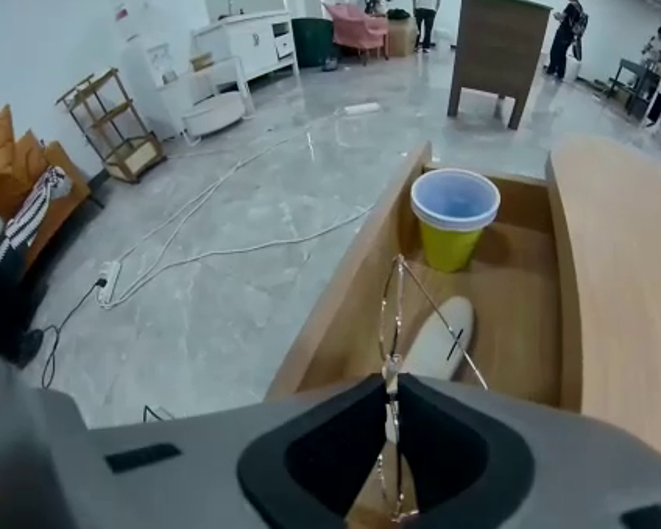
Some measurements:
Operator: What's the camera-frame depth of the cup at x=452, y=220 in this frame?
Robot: The camera is 14.9 centimetres from the cup at x=452, y=220.
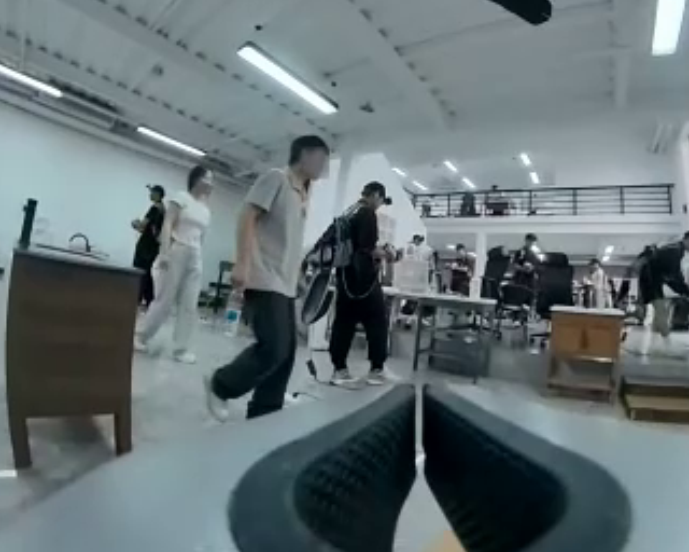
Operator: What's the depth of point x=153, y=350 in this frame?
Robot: The camera is 279.5 centimetres from point x=153, y=350.
